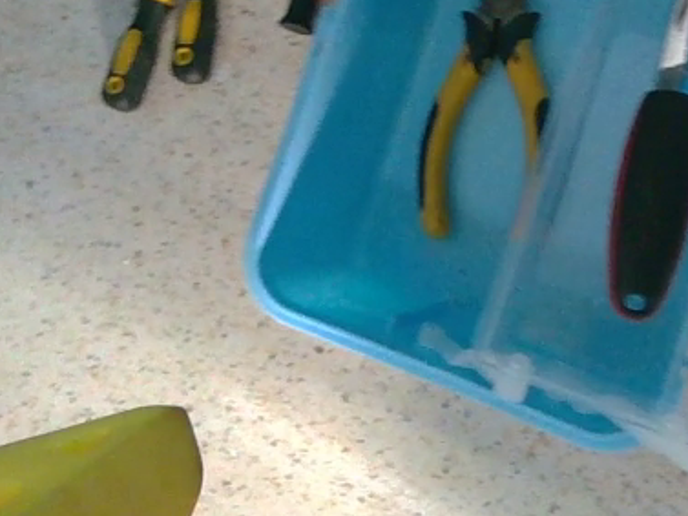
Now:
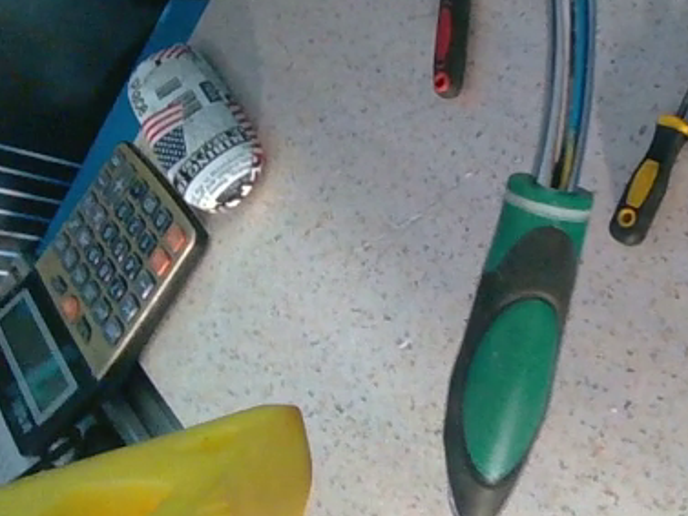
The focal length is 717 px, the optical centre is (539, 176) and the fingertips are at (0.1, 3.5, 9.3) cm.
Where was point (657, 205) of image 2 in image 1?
[149, 71]
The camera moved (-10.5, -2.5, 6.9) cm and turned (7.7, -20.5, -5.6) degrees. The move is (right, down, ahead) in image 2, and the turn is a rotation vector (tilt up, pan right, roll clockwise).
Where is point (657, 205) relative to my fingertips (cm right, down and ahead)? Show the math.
Match in image 1: (149, 71)
Lens distortion: small
Corrected for the turn = (149, 71) rotated by (-7.7, 20.5, 5.6) degrees = (446, 154)
Shift in x = 446 − 657 = -211 px
Pixels from centre = 446 − 539 = -93 px
Depth = (focal length × move right − pixels from centre × move ahead) / shift = (717 × (-10.5) − (-93) × 6.9) / (-211) = (-7528.5 − (-641.7)) / (-211) = -6886.8 / (-211) = 32.6 cm
Right of the camera = (x − centre x) × depth / focal length = (657 − 539) × 32.6 / 717 = 5.4 cm
Down from the camera = (y − centre y) × depth / focal length = (205 − 176) × 32.6 / 717 = 1.3 cm
Offset = (right, down, depth) − fingertips = (5.4, 1.3, 32.6) − (0.1, 3.5, 9.3) = (5.3, -2.2, 23.3) cm
If I closed now, would that point be between the fingertips? no
